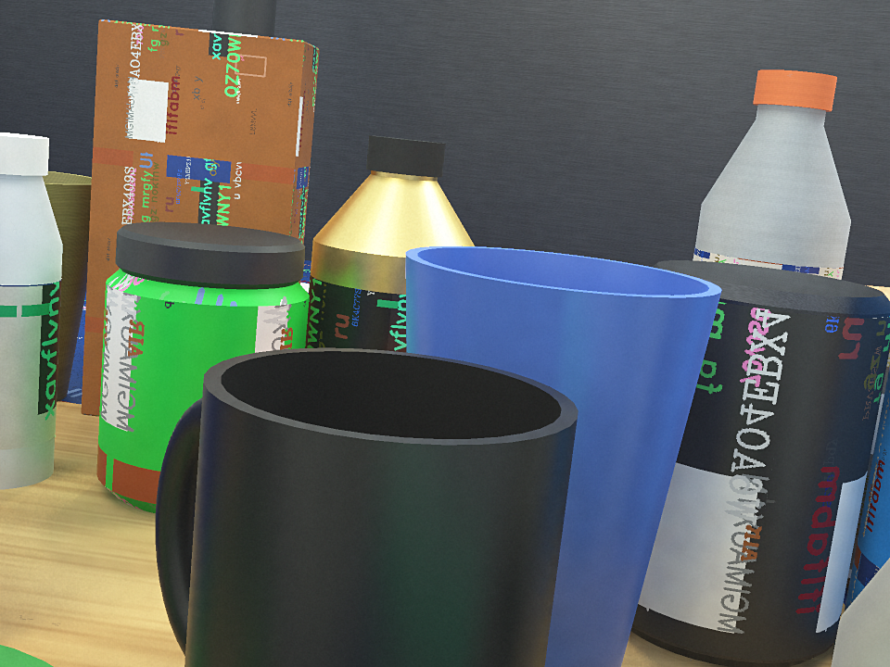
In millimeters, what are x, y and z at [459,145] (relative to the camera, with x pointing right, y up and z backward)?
(14, 181, -1040)

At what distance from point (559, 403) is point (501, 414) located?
2.3 centimetres

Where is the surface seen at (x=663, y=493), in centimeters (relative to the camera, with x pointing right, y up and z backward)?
(5.4, -3.9, -26.5)

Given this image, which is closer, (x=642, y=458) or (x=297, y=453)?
(x=297, y=453)

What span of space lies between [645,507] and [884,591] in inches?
3.23

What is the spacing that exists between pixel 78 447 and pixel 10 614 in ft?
0.500

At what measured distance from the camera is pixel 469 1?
101.7 centimetres

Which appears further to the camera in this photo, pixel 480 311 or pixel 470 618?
pixel 480 311

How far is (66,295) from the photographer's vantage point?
48.9 cm

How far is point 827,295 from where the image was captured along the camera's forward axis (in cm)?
29.4

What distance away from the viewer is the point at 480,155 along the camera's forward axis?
3.395ft

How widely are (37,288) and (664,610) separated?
23.9 centimetres

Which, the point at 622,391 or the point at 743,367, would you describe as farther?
the point at 743,367

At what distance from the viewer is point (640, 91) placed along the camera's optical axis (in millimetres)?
982

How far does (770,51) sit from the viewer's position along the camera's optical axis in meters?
0.943

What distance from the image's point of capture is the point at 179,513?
24.1 cm

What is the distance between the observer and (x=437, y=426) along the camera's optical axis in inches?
8.86
